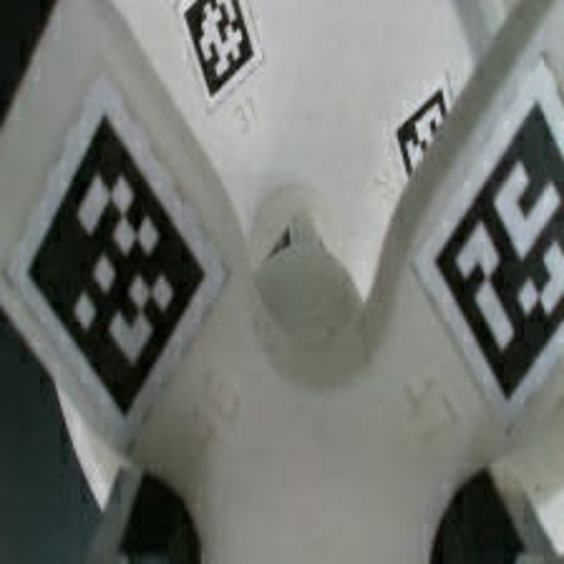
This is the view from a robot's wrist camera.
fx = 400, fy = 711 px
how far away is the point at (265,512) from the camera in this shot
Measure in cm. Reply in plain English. Relative to the camera, the point at (265,512) sits at a depth of 7.0cm.
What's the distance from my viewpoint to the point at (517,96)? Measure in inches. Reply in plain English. The camera is separated from the point at (517,96) by 2.2in.
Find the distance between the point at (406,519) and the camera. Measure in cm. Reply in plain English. The z-distance from the camera to the point at (406,519) is 7.1cm.
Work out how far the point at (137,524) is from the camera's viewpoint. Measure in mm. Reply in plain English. The distance from the camera to the point at (137,524) is 66mm.
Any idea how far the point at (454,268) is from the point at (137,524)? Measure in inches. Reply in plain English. Measured in 3D, the distance from the point at (454,268) to the point at (137,524) is 2.2in.
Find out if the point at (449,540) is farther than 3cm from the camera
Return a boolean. True
